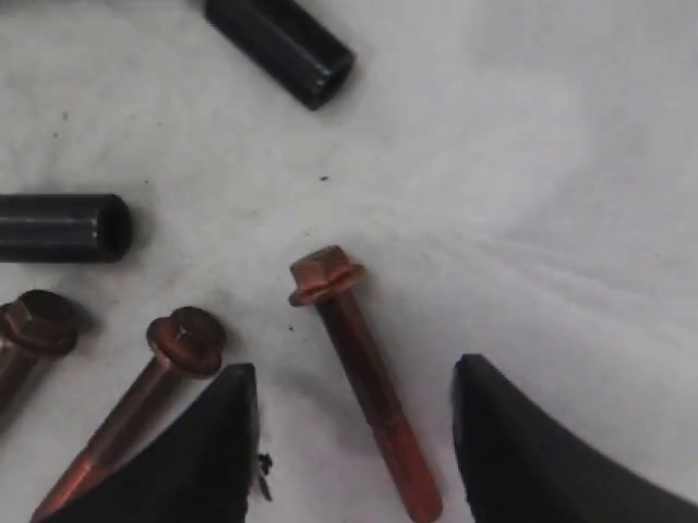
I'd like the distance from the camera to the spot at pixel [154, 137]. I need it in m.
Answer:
That's 0.130 m.
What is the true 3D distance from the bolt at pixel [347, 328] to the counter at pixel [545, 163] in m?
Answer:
About 0.062 m.
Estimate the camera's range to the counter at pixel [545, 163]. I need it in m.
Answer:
It's 0.128 m away.
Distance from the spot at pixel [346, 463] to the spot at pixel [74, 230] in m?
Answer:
Looks like 0.088 m.
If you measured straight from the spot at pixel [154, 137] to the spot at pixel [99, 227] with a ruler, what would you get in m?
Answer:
Roughly 0.025 m in a straight line.
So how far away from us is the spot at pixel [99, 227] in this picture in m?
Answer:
Looks like 0.127 m.
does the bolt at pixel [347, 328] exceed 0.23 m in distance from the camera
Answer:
Nope
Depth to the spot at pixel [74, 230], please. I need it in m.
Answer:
That's 0.127 m.
